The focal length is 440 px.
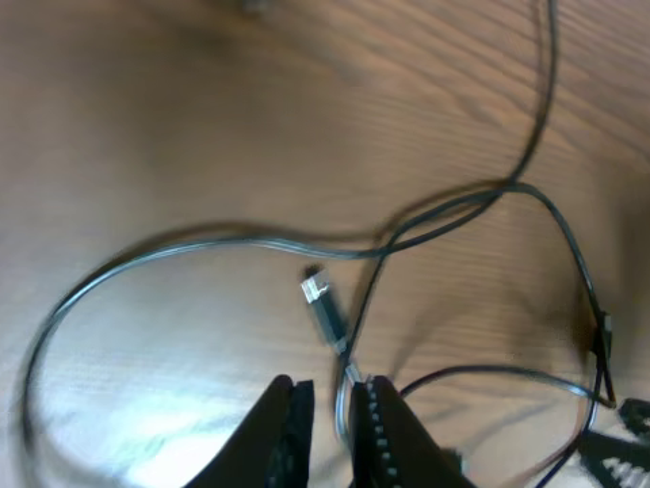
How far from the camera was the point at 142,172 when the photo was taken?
0.674 feet

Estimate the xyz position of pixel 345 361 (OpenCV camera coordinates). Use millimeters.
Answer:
(12, 67, 251)

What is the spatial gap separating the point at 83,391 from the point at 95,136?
0.117 m

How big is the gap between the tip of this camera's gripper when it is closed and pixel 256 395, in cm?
15.2

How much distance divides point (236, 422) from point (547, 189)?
24.9 centimetres

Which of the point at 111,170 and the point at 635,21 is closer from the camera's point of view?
the point at 111,170

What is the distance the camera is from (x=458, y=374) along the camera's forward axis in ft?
0.929

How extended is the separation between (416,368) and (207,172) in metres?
0.168

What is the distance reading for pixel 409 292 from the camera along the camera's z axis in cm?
26.5

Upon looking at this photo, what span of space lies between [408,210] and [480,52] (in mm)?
110

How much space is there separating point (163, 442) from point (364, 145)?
18.7 centimetres

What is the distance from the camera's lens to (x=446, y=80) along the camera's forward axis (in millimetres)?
262

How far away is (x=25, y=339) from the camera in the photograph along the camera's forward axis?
19.4cm

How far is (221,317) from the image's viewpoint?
0.225m

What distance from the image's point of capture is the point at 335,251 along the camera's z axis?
24.4 centimetres

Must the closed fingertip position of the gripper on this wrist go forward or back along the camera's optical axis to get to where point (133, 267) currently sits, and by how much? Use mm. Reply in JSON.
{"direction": "forward", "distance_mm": 112}

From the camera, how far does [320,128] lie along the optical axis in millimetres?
235

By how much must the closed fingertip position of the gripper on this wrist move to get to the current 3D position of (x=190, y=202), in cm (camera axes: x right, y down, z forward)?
(-6.6, -5.4, 11.9)

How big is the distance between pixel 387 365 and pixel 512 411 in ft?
0.363

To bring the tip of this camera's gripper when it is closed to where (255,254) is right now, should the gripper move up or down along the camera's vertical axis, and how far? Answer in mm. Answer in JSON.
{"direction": "up", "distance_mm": 29}

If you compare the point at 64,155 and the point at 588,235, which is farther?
the point at 588,235

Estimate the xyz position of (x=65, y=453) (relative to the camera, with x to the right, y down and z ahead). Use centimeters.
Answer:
(-12.0, 9.7, 20.3)

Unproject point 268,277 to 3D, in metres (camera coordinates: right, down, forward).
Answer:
(-0.029, 0.017, 0.232)

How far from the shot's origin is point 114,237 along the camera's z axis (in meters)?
0.203

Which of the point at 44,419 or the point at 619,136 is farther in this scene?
the point at 619,136

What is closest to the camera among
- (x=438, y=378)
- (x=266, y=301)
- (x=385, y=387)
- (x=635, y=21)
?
(x=385, y=387)

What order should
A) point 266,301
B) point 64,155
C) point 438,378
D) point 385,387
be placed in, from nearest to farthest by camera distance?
point 385,387 → point 64,155 → point 266,301 → point 438,378
